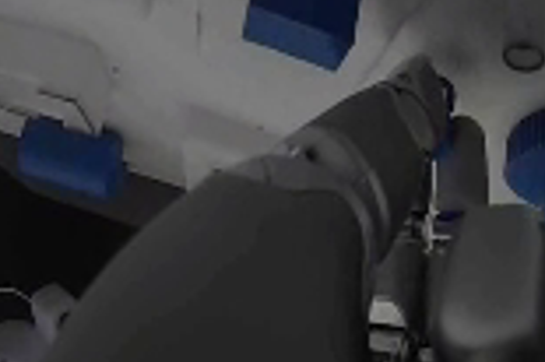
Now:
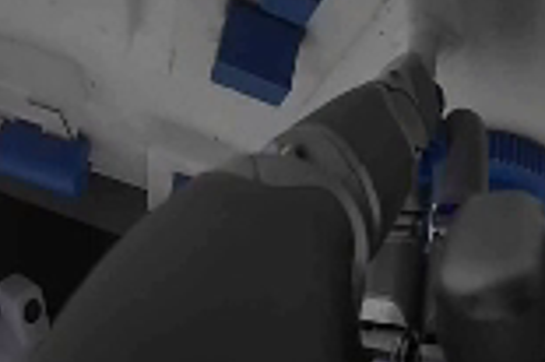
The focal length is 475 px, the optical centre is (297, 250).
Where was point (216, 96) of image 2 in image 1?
[258, 68]
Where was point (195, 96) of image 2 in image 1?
[230, 74]
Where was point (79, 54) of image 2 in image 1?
[94, 32]
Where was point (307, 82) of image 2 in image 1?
[374, 41]
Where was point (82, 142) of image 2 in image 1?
[112, 138]
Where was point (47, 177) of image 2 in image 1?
[75, 179]
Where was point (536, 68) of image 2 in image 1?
out of view
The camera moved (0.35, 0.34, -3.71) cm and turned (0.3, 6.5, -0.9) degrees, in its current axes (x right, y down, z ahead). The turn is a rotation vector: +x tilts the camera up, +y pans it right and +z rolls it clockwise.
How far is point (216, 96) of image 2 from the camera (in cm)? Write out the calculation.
Match in image 1: (258, 68)
Lens distortion: too large to triangulate
Depth by eye ≈ 19.7 cm
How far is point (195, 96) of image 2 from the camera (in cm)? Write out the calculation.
Match in image 1: (230, 74)
Lens distortion: too large to triangulate
Depth by eye ≈ 19.9 cm
